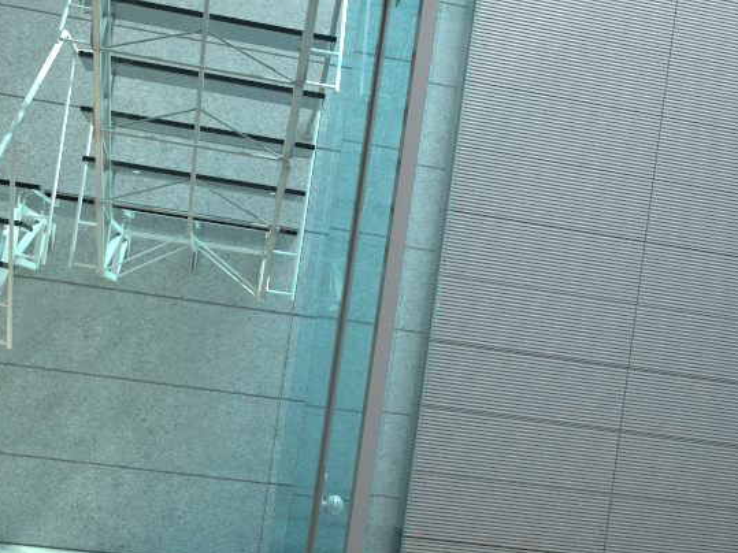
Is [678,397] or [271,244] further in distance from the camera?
[678,397]

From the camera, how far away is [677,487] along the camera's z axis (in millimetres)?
5801

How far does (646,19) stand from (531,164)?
930 mm

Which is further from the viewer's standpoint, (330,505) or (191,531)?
(191,531)

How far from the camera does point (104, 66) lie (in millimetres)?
4056

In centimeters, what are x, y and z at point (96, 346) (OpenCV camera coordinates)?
(-125, 33, 571)

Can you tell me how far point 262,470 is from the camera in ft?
18.9

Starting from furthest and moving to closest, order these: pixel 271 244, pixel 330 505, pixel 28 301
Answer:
pixel 28 301
pixel 271 244
pixel 330 505

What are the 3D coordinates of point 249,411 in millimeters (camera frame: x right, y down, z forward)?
(-558, 637, 5766)

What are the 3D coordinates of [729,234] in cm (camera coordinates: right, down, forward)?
(178, -21, 589)

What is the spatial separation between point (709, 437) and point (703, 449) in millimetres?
72

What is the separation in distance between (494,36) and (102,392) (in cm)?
248

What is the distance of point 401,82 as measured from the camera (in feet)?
7.87

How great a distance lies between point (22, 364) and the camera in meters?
5.67

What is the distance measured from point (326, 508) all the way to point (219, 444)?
3160mm

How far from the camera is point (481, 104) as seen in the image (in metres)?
5.79

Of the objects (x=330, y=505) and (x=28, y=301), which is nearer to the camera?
(x=330, y=505)

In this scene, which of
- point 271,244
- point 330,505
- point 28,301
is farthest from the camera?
point 28,301

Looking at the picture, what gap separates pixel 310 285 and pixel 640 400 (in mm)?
2049

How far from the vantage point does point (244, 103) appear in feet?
19.2

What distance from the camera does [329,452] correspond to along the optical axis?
110 inches

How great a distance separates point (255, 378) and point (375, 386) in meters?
3.69

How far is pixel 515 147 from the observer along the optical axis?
19.0 ft
